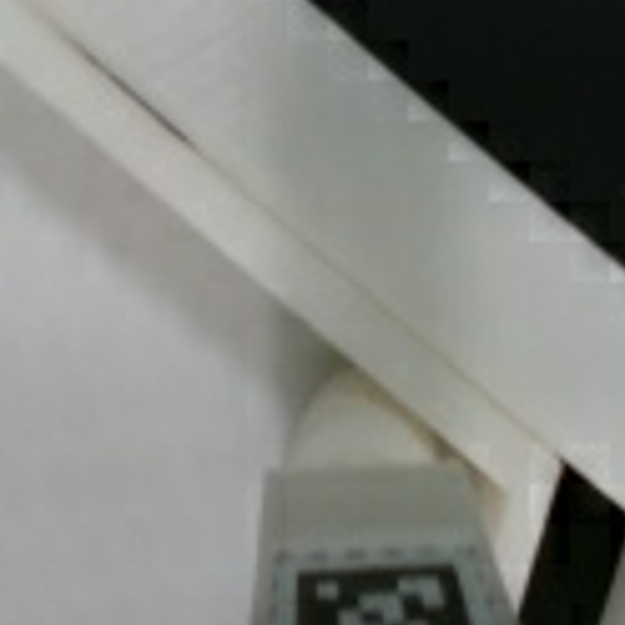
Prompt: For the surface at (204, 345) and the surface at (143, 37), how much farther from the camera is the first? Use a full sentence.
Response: Seen from the camera, the surface at (204, 345) lies further off than the surface at (143, 37) by about 1.1 in.

